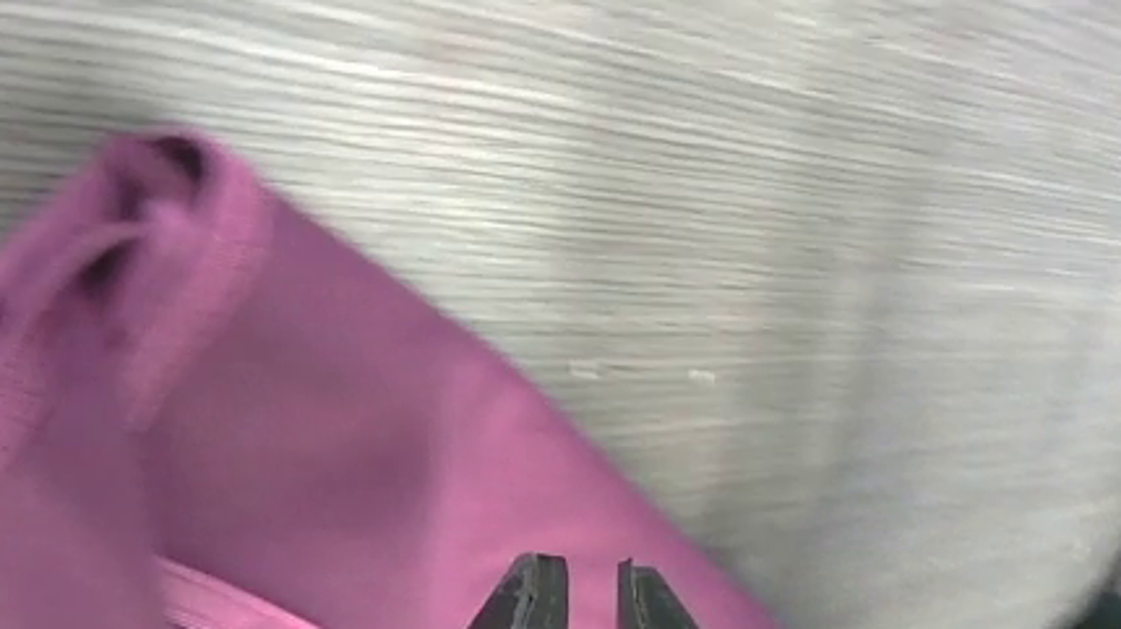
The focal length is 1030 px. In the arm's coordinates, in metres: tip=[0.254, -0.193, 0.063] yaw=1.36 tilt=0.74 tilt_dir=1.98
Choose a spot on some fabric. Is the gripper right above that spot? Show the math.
Fabric: at (186, 484)
Spot straight below the gripper: (428, 456)
Error right in the image ~ -0.042 m
Error up in the image ~ 0.008 m, ignoring height (the point only appears below the landing spot because of the viewpoint)
Image right, in the arm's axes = (cos(yaw), sin(yaw)) = (cos(1.36), sin(1.36)) = (0.209, 0.978)
Image up, in the arm's axes = (-sin(yaw), cos(yaw)) = (-0.978, 0.209)
Move = error right * image right + error up * image up = -0.042 * (0.209, 0.978) + 0.008 * (-0.978, 0.209) = (-0.017, -0.039) m
Goal = tip + move = (0.254, -0.193) + (-0.017, -0.039) = (0.237, -0.232) m
Distance to move = sqrt((-0.017)**2 + (-0.039)**2) = 0.043 m
Lined up (within 0.02 m)? 0.043 >= 0.02, so no
